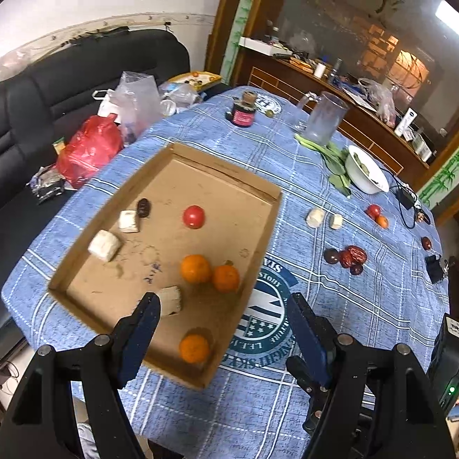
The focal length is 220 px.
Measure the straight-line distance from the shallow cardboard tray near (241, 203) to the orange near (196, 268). Approx. 15.0 centimetres
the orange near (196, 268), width Approx. 3.5 centimetres
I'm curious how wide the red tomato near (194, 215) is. Approx. 3.0 centimetres
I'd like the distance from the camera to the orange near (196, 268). Approx. 24.1 centimetres
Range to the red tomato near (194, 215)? Approx. 28.1 centimetres
